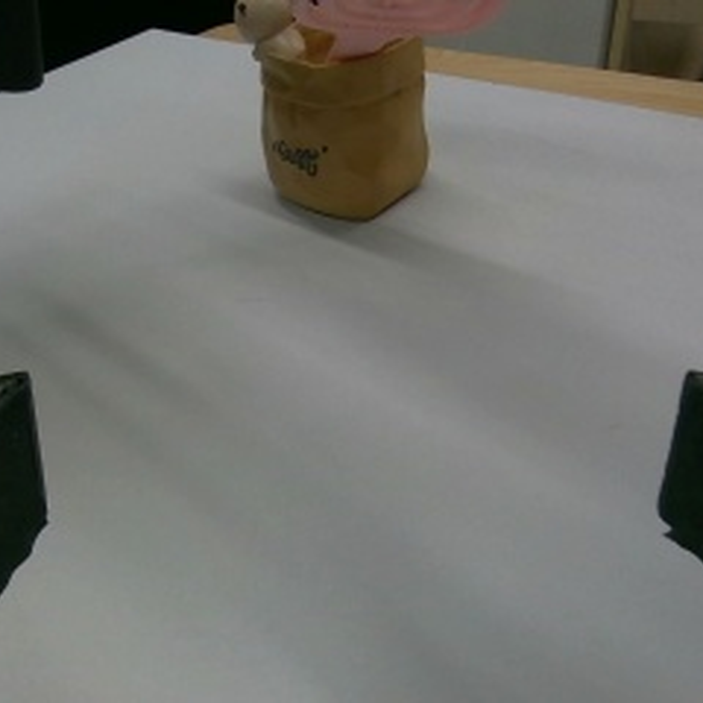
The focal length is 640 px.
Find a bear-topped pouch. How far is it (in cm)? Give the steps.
Location: (347, 150)
Edges: (261, 125), (422, 120)
Apparent size = sqrt((422 - 261)**2 + (125 - 120)**2) = 161 px
Real size ~ 7.7 cm
Depth = focal length * real size / apparent size = 640 * 7.7 / 161 = 30.6 cm
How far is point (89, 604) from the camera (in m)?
0.183
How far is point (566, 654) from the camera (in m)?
0.151
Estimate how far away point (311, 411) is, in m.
0.224
